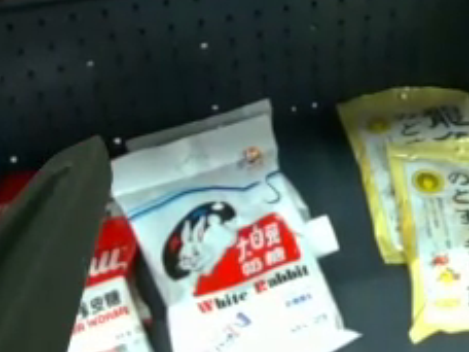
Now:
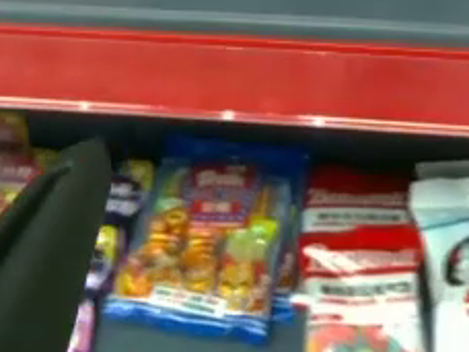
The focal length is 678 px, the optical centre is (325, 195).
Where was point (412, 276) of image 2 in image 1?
[121, 282]
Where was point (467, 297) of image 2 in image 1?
[198, 289]
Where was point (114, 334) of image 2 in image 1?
out of view
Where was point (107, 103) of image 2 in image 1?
out of view
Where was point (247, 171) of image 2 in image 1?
out of view
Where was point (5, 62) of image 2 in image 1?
out of view
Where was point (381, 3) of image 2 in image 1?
out of view
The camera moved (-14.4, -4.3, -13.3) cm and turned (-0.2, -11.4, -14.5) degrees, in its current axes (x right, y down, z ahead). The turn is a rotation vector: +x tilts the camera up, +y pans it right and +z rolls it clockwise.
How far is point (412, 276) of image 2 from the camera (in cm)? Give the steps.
In image 1: (121, 282)
Lens distortion: small
Corrected for the turn = (121, 282) rotated by (0.2, 11.4, 14.5) degrees = (246, 241)
Parallax in x = 246 - 412 = -166 px
Pixels from centre = 246 - 325 = -79 px
Depth = (focal length · move right - pixels from centre · move ahead) / parallax = (678 · (-14.4) - (-79) · (-13.3)) / (-166) = (-9763.2 - 1050.7) / (-166) = -10813.9 / (-166) = 65.1 cm
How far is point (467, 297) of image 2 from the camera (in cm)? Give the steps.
In image 1: (198, 289)
Lens distortion: small
Corrected for the turn = (198, 289) rotated by (0.2, 11.4, 14.5) degrees = (314, 267)
Parallax in x = 314 - 467 = -153 px
Pixels from centre = 314 - 325 = -11 px
Depth = (focal length · move right - pixels from centre · move ahead) / parallax = (678 · (-14.4) - (-11) · (-13.3)) / (-153) = (-9763.2 - 146.3) / (-153) = -9909.5 / (-153) = 64.8 cm
